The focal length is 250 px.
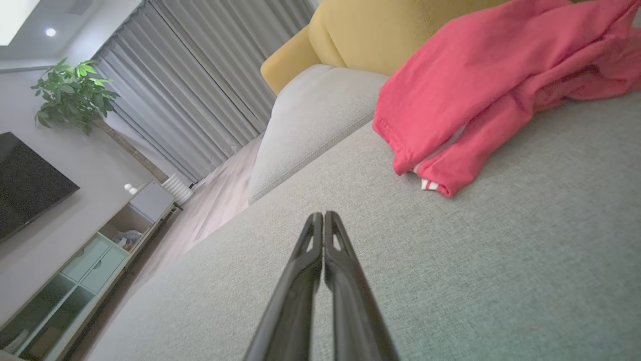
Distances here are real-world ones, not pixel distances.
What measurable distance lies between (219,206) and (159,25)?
8.676 ft

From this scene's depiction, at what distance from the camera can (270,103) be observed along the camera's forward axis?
140.84 inches

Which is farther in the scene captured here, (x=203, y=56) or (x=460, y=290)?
(x=203, y=56)

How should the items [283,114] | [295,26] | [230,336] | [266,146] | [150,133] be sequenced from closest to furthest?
[230,336] < [266,146] < [283,114] < [295,26] < [150,133]

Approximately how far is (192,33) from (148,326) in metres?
3.810

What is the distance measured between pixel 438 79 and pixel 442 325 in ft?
0.693

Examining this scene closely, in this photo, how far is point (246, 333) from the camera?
229 mm

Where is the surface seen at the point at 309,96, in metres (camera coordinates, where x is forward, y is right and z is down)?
(1.079, -0.050, -0.456)

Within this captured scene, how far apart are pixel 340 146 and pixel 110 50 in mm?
4200

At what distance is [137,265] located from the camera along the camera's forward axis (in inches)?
93.79

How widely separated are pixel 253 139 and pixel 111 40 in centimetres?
210.5

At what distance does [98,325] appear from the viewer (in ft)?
5.929

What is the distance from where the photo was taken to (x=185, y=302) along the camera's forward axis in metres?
0.342

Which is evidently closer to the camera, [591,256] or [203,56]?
[591,256]

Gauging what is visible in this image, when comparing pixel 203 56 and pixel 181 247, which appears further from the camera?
pixel 203 56

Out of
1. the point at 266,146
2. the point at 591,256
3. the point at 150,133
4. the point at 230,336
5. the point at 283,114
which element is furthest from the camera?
the point at 150,133

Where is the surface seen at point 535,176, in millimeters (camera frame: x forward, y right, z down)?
(173, 153, -18)

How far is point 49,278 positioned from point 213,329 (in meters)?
2.243

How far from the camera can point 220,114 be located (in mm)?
3586

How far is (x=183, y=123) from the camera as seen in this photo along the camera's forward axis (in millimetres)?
3586

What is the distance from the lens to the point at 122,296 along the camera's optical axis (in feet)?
6.431

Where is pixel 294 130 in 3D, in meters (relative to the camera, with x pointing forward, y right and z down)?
(0.784, -0.085, -0.224)

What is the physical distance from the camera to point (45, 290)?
164.6 centimetres
